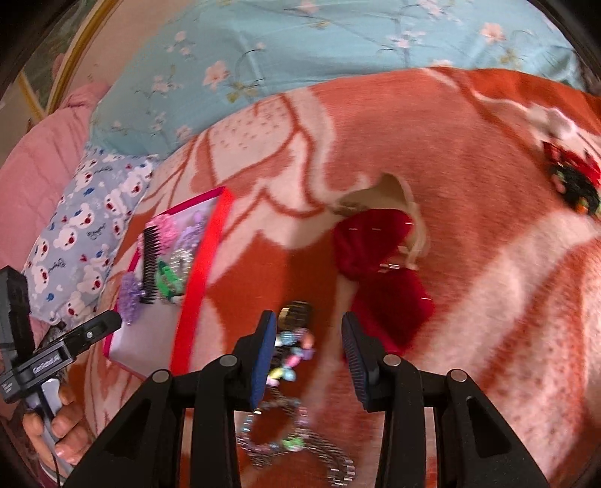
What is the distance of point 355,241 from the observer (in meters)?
0.192

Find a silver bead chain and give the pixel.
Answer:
(289, 443)

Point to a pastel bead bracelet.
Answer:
(291, 353)

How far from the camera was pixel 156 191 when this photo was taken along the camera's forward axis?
1.599ft

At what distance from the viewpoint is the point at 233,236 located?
29.8 centimetres

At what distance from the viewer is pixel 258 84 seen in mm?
360

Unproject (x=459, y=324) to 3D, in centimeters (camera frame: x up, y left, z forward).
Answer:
(-4.6, -10.7, 12.9)

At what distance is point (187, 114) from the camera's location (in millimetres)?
412

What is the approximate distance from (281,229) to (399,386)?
24.2cm

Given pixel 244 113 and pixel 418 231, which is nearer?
pixel 418 231

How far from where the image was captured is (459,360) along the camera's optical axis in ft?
0.379

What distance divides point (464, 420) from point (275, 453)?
159 millimetres

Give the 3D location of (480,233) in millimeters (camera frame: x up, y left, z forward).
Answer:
(20, -147, 152)

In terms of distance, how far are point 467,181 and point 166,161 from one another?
64.4 cm

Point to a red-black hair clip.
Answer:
(575,180)

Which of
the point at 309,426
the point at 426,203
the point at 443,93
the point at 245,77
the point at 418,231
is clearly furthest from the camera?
the point at 245,77

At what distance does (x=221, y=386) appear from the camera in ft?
0.206

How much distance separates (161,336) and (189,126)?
1.541 feet

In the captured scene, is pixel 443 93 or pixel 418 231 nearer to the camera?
pixel 418 231

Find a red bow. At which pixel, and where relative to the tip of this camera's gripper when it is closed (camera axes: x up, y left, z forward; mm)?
[379,270], offset (26, -56, 40)

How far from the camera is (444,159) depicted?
0.678ft
